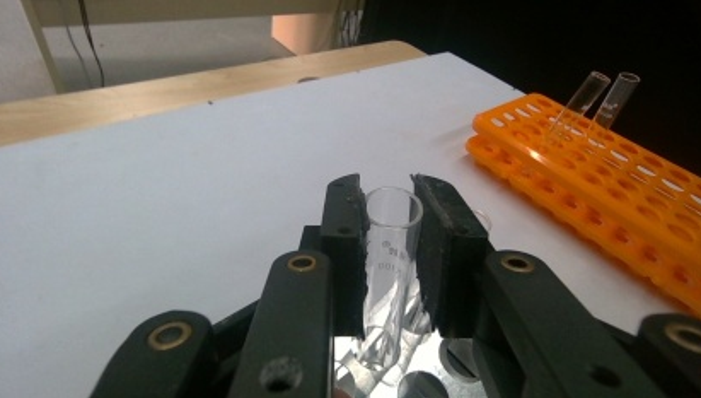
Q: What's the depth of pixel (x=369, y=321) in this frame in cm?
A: roughly 9.8 cm
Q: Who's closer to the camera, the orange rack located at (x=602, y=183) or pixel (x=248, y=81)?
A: the orange rack located at (x=602, y=183)
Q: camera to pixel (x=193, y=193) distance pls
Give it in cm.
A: roughly 27.7 cm
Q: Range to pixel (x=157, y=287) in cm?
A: roughly 21.7 cm
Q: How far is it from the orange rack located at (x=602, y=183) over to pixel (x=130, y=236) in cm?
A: roughly 35.2 cm
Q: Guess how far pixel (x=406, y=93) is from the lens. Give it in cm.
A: roughly 46.1 cm
